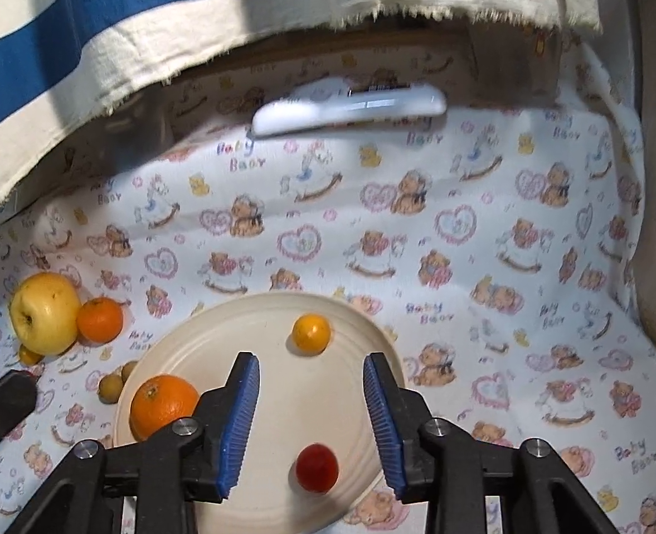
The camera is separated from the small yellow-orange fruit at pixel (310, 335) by 9.2 inches.
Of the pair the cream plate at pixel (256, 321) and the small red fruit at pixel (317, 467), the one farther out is the cream plate.
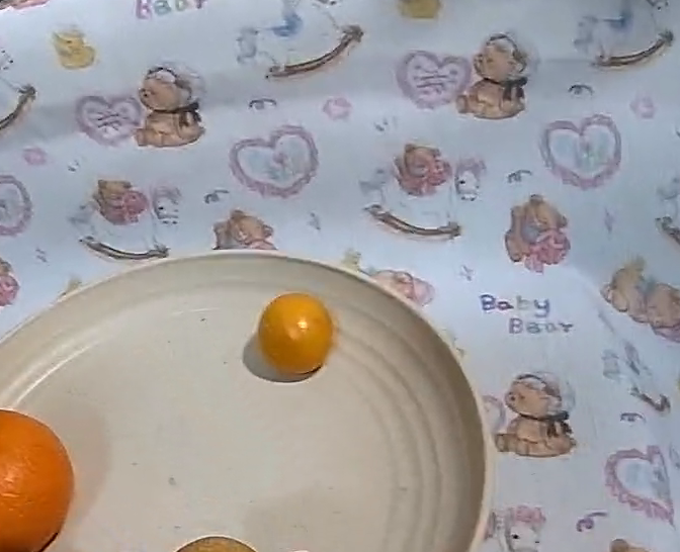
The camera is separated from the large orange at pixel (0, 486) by 5.9 inches.
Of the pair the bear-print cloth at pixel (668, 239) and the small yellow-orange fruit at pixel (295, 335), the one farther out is the bear-print cloth.
